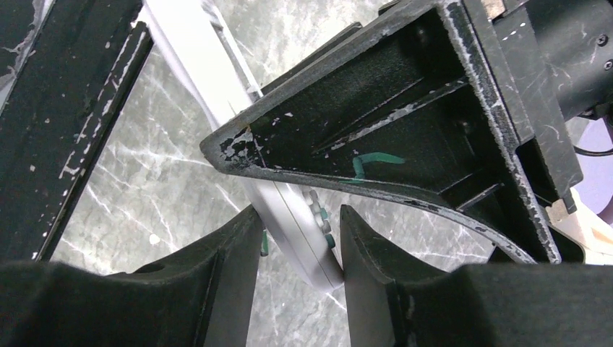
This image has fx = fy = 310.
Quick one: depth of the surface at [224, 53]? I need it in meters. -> 0.099 m
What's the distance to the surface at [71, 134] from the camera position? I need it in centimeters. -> 26.0 cm
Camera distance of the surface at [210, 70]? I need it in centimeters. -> 9.7 cm
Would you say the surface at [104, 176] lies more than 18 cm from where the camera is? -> Yes
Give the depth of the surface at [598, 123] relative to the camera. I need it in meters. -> 0.597 m
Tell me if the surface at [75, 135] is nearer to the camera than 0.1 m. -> No
